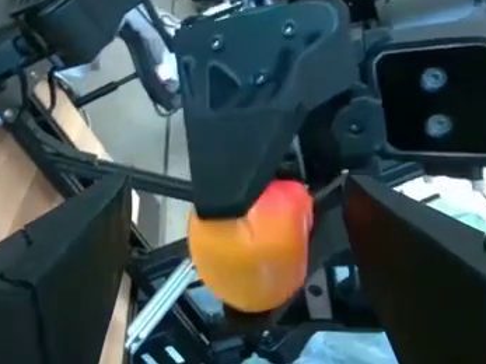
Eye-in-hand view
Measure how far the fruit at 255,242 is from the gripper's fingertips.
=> The fruit at 255,242 is 0.013 metres away.
